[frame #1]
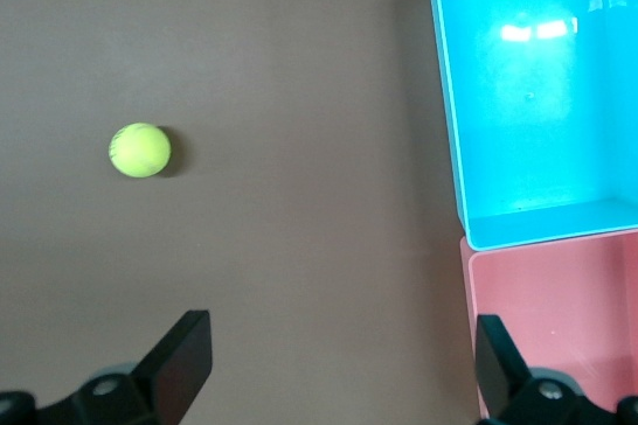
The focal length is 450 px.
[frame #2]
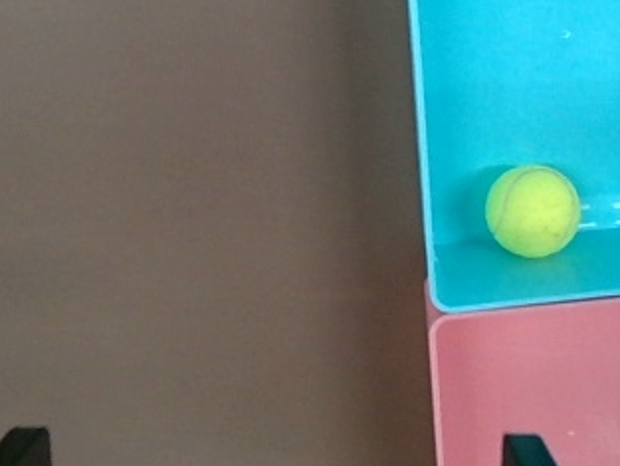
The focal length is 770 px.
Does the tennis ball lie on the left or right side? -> Right.
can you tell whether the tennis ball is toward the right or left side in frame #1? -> Left.
